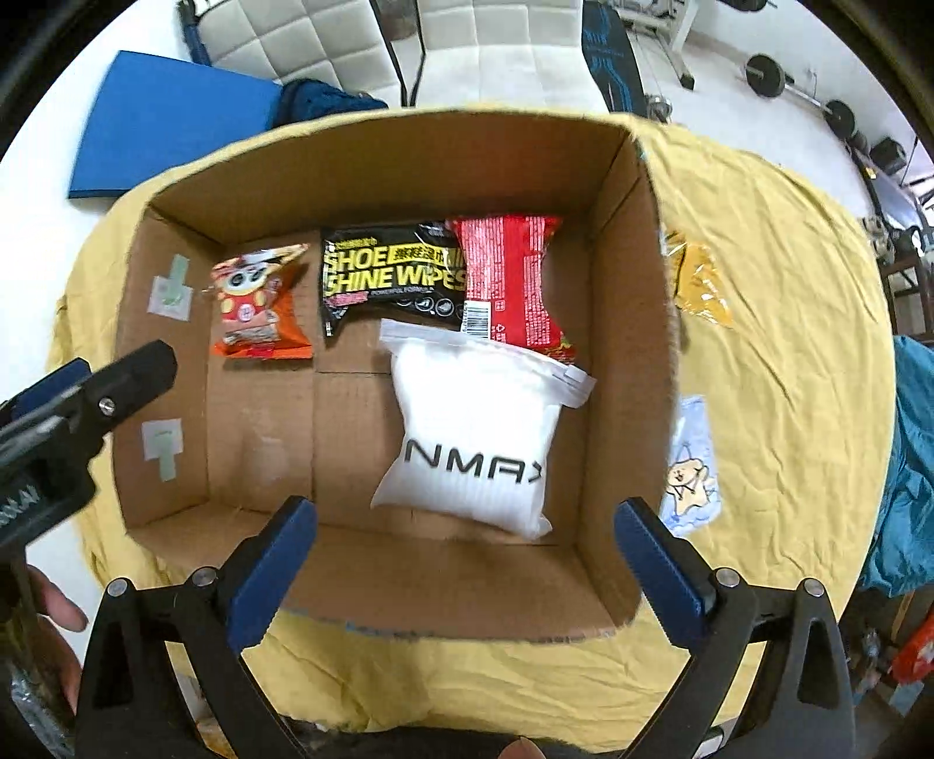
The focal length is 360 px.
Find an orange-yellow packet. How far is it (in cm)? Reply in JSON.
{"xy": [697, 281], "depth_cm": 20.2}
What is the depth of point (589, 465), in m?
0.226
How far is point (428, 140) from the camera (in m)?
0.159
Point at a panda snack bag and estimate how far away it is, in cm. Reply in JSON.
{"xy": [257, 304], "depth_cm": 20.5}
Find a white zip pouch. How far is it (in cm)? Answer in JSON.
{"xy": [479, 432], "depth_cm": 18.6}
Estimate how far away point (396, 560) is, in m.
0.211
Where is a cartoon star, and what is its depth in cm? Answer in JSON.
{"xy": [692, 467], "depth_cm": 21.7}
